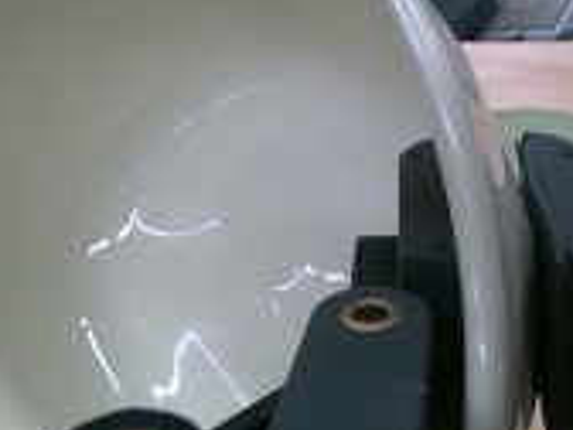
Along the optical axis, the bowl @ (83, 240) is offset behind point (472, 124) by 12.5 centimeters.
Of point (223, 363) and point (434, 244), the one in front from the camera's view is point (434, 244).
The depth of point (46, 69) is 19.4 centimeters.
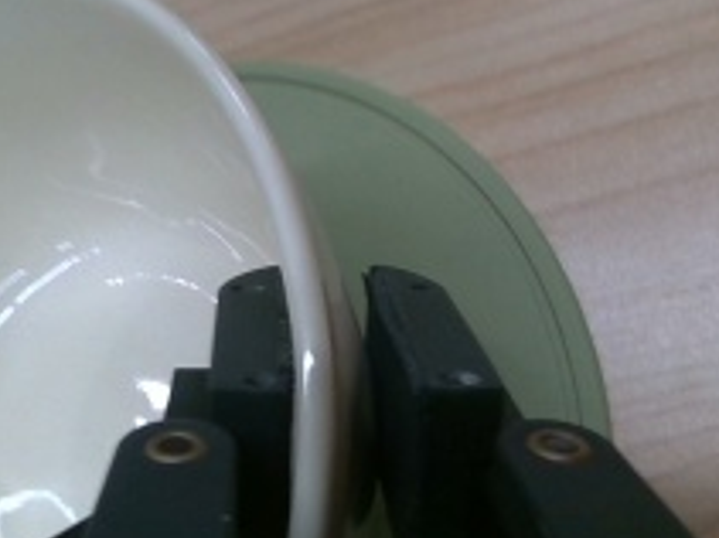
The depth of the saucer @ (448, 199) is 13.2 centimeters.
